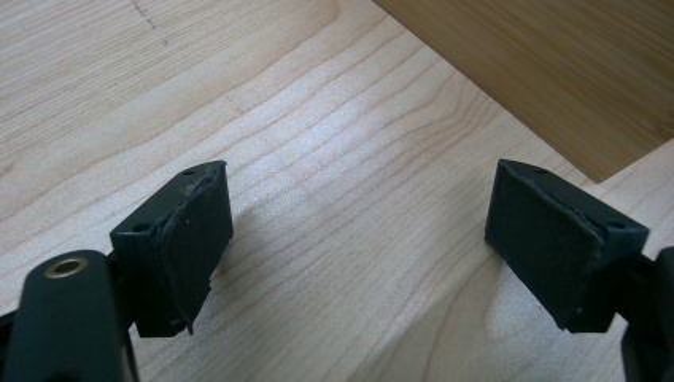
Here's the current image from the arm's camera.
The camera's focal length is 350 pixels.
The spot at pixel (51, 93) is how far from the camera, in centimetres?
12.1
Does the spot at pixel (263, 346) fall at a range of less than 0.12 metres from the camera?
yes
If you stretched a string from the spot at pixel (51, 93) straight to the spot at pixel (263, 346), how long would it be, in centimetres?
11.6
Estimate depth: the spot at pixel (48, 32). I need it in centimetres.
13.4
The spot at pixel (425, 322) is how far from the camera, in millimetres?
92
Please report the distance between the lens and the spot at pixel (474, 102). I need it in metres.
0.122
